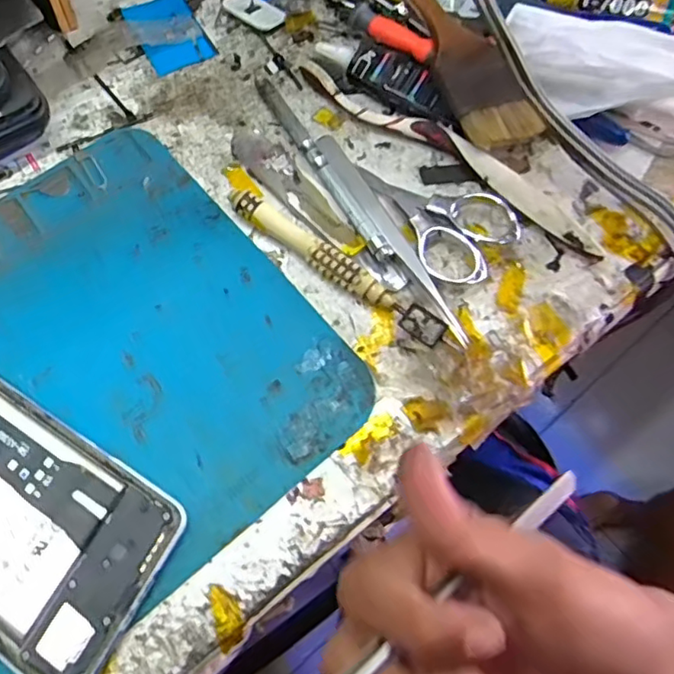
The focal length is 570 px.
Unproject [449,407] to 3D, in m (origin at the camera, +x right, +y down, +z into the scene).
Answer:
(0.044, 0.027, 0.258)

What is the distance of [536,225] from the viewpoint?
11.48 inches

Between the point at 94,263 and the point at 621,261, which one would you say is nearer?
the point at 94,263

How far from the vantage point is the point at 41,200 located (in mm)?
267

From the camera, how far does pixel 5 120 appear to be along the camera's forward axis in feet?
0.79

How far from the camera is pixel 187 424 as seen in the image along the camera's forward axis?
24.4 centimetres

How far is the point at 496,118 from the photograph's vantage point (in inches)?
11.24

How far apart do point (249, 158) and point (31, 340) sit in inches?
5.55

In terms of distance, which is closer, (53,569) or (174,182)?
(53,569)

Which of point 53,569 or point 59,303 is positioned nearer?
point 53,569

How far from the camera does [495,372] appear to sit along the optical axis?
0.878ft

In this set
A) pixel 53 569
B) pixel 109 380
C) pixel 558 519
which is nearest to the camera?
pixel 53 569

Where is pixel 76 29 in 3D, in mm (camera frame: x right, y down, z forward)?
(-160, -190, 308)

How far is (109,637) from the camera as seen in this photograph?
209 millimetres

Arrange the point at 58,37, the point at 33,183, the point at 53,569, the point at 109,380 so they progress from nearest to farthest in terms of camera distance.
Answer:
the point at 53,569
the point at 109,380
the point at 33,183
the point at 58,37

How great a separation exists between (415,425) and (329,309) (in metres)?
0.06

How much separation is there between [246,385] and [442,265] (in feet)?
0.36

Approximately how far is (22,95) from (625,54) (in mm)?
293

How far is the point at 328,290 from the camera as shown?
0.27 metres

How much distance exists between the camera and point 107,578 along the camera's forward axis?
0.21m

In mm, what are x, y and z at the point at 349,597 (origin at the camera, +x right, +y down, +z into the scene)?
(2, 76, 191)

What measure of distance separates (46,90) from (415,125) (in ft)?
0.69

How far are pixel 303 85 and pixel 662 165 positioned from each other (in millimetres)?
192
